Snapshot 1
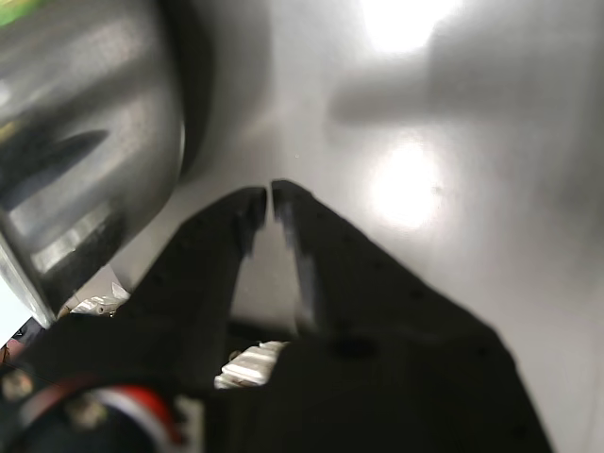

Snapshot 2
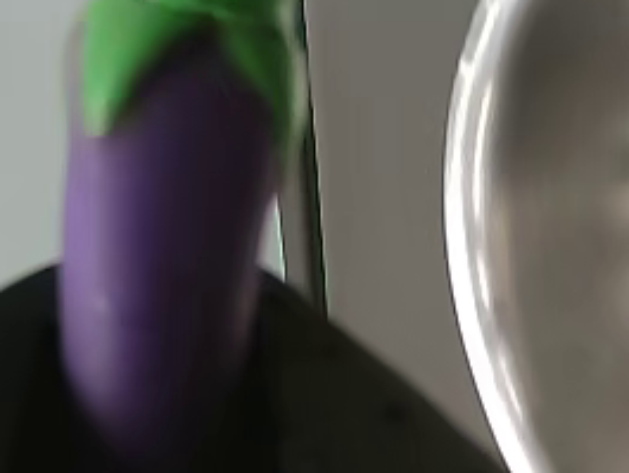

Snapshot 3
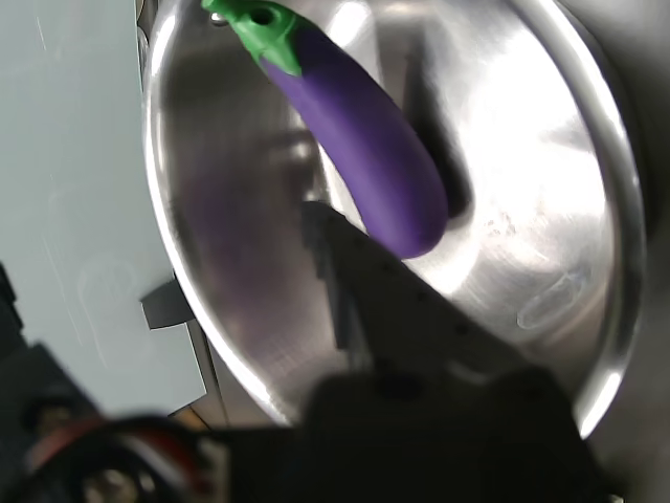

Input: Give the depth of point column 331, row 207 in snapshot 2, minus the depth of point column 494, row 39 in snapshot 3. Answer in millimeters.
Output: 334
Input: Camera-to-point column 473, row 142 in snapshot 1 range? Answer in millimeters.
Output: 112
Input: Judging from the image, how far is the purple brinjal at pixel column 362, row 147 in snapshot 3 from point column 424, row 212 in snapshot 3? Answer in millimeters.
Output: 39
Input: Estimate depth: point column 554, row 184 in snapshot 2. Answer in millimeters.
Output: 268
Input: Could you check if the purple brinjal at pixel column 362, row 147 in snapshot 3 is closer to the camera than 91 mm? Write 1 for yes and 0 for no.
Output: 0
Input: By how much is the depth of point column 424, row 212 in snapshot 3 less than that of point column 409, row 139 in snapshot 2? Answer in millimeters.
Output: 265
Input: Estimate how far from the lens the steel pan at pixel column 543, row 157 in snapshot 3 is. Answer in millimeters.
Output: 163
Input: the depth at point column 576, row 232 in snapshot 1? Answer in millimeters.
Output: 106
